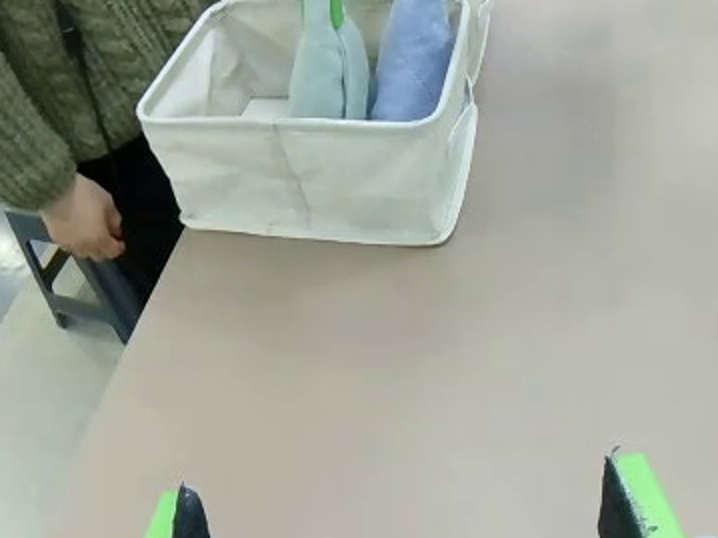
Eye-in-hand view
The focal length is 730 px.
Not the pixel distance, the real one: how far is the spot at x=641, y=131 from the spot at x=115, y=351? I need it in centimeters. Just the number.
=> 141.2
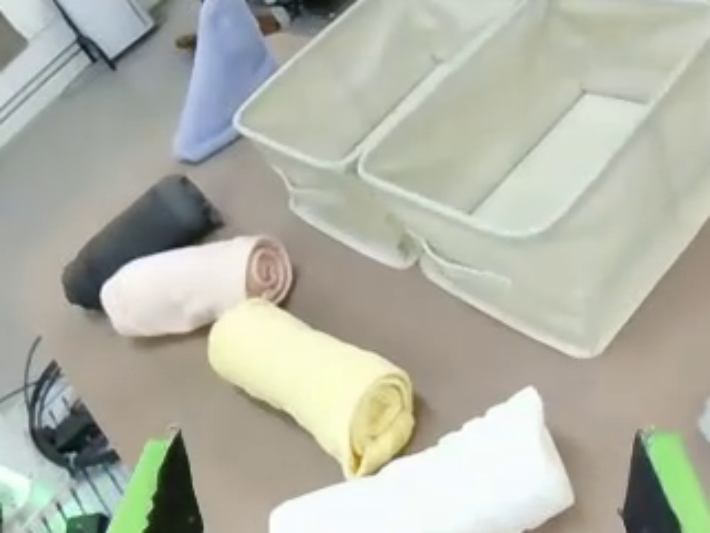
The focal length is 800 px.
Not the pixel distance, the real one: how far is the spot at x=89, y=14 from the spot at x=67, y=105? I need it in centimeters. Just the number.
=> 51.3
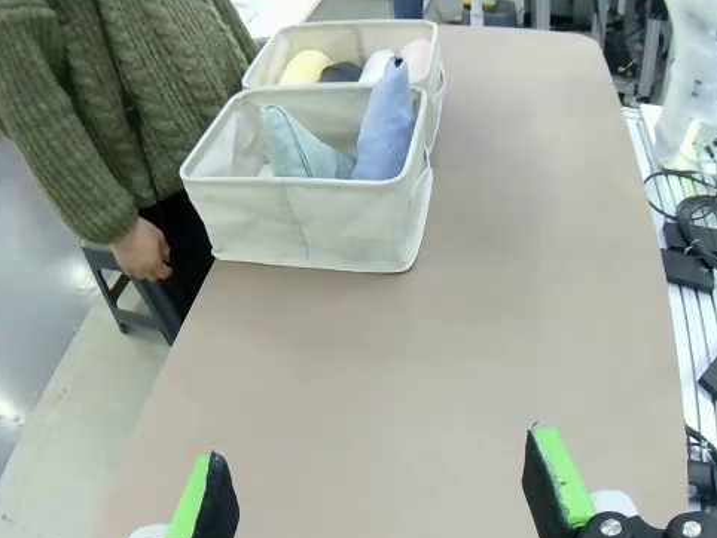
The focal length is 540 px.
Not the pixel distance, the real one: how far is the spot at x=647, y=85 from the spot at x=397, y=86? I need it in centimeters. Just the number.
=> 233.3
